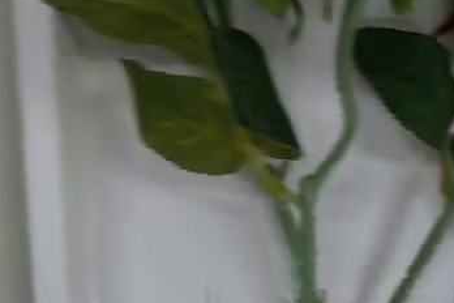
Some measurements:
Guess the length of the big green leaf at (418, 82).
(A) 4.7cm
(B) 2.4cm
(C) 1.2cm
A
